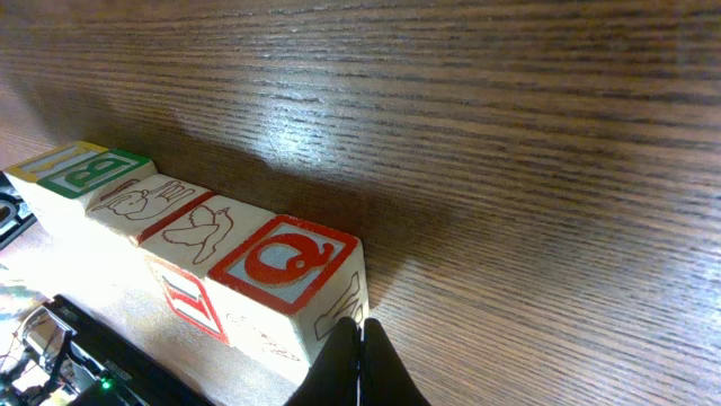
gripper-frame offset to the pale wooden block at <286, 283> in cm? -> left 2 centimetres / up 2 centimetres / back 0 centimetres
